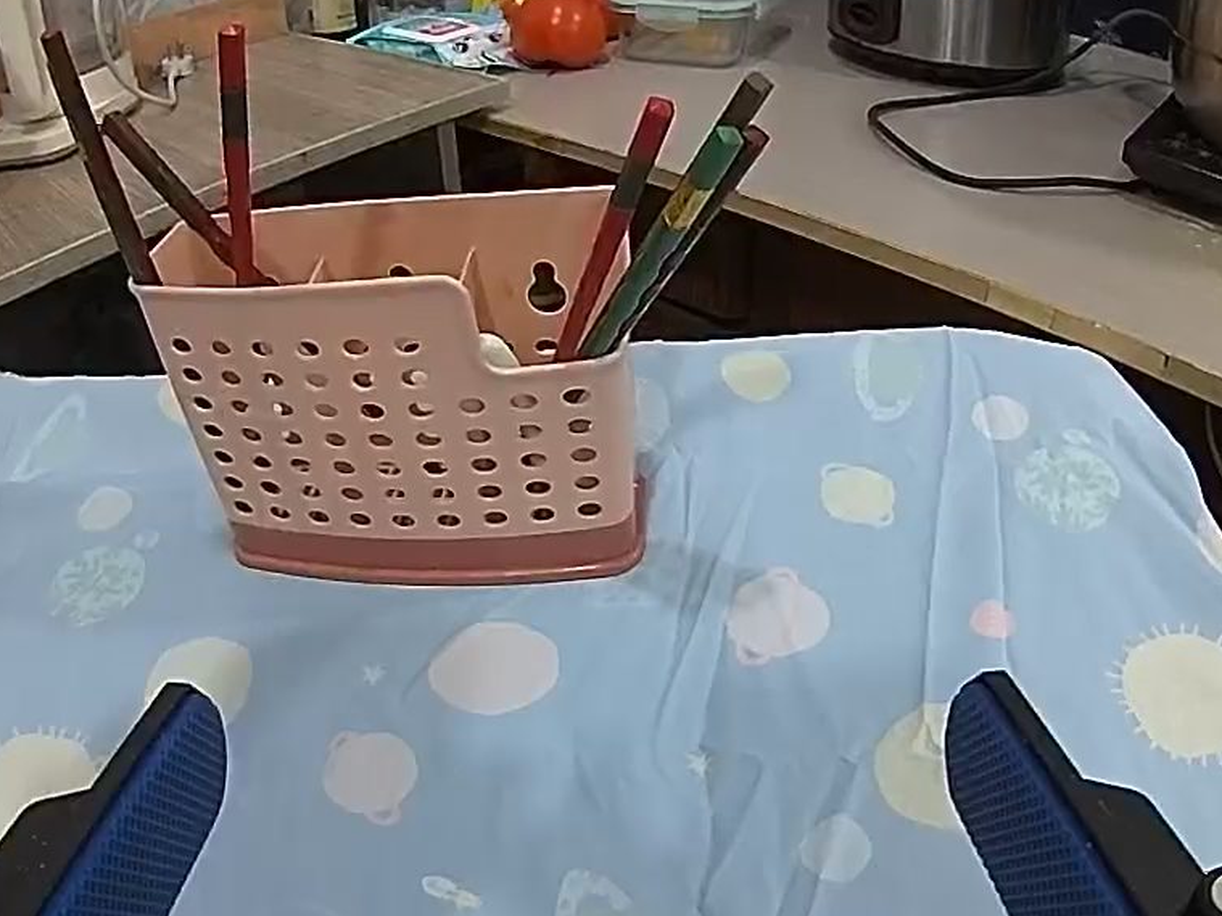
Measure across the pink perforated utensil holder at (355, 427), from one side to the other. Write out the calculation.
Real span ≈ 16.2 cm
Edges: (374, 201), (402, 583)
Span in pixels = √((402 - 374)² + (583 - 201)²) = 383 px
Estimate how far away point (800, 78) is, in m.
0.869
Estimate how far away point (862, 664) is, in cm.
36.3
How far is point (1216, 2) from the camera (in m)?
0.550
